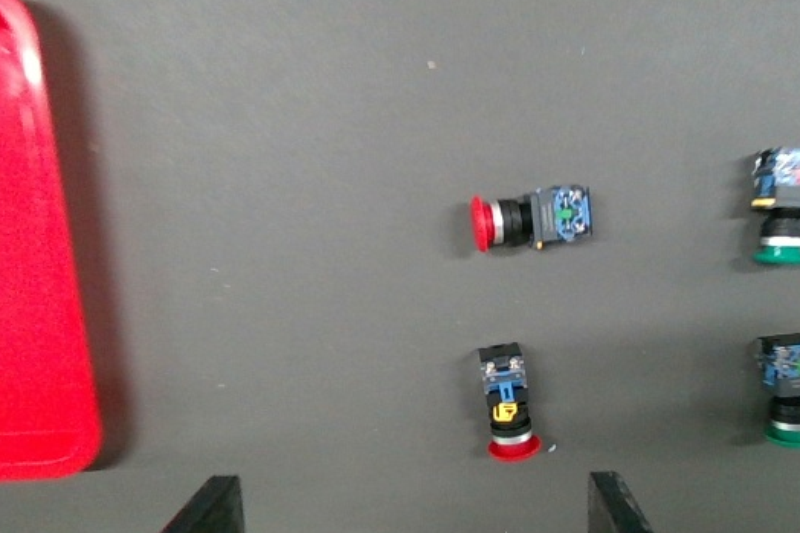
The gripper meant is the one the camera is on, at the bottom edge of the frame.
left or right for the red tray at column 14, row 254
left
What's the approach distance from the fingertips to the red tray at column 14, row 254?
approximately 25.9 cm
